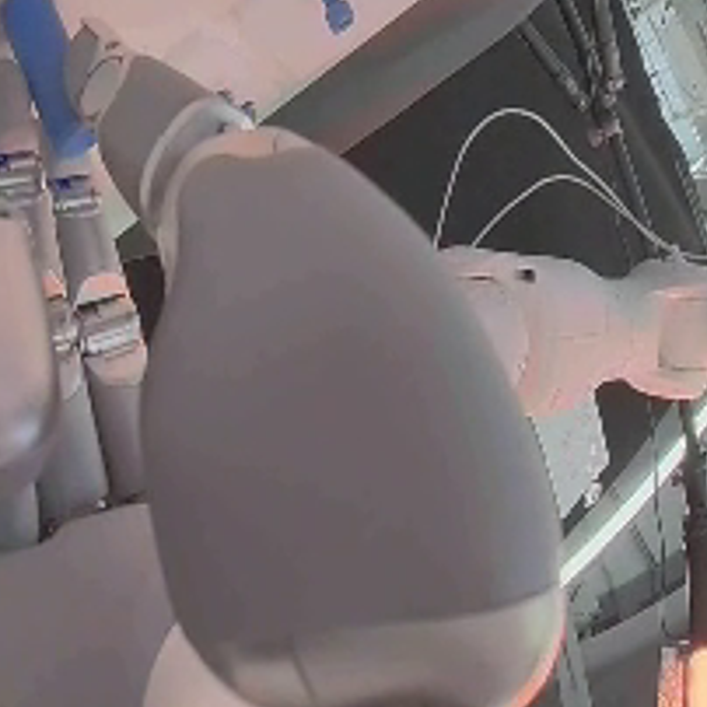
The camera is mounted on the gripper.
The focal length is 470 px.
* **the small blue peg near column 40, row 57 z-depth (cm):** 9
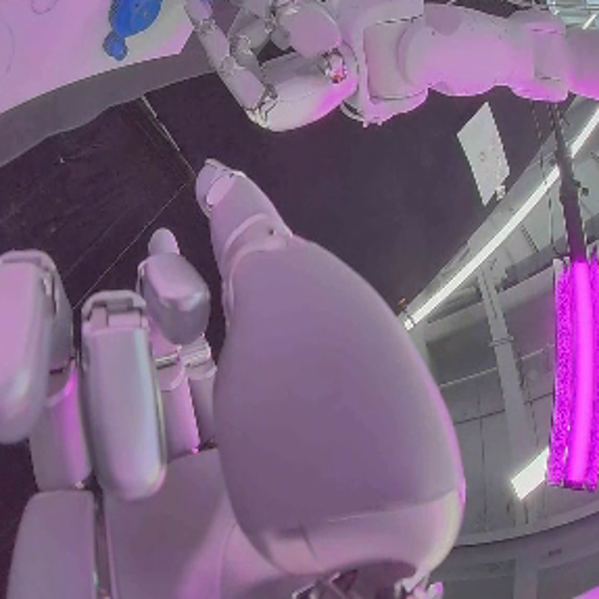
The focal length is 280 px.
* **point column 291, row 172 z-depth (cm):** 99
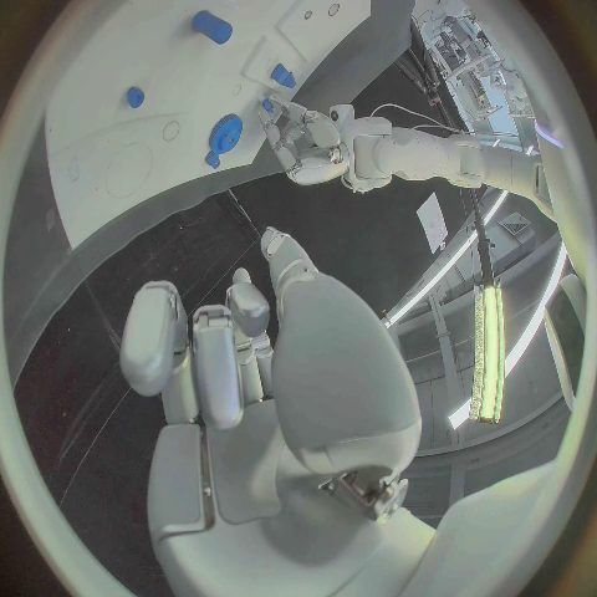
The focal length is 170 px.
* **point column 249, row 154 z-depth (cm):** 34
